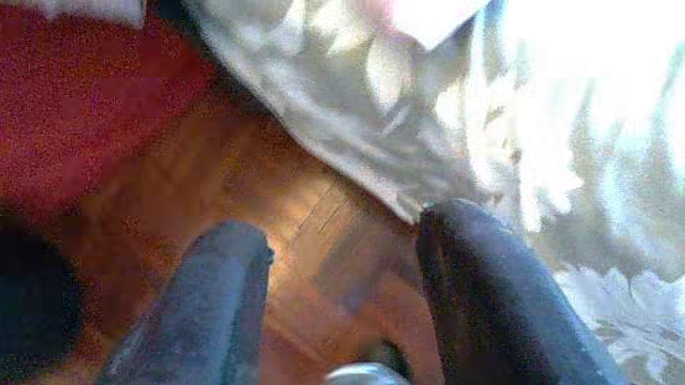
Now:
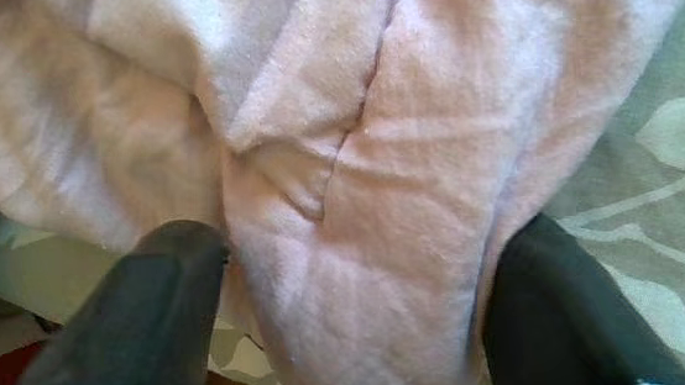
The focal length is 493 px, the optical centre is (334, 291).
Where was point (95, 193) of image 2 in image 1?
out of view
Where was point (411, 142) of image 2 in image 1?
out of view
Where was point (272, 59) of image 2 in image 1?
out of view
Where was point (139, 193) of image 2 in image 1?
out of view
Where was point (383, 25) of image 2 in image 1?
out of view
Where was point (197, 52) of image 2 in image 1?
out of view
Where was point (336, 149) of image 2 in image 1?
out of view
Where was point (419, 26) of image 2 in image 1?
out of view
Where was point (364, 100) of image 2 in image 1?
out of view
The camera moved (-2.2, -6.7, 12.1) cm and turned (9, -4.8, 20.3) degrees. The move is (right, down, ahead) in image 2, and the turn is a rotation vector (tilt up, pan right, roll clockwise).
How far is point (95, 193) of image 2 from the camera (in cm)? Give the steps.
Same point in image 1: out of view, so can't triangulate
Depth ≈ 11.9 cm
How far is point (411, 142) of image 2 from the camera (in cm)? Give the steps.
Same point in image 1: out of view, so can't triangulate
Depth ≈ 7.7 cm
